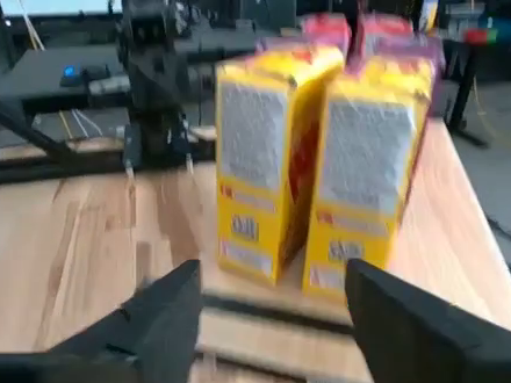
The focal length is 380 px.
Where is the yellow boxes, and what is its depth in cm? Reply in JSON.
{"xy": [322, 163], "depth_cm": 17.9}
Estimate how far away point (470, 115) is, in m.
3.48
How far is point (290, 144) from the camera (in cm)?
18.5
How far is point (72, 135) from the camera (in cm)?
96.4
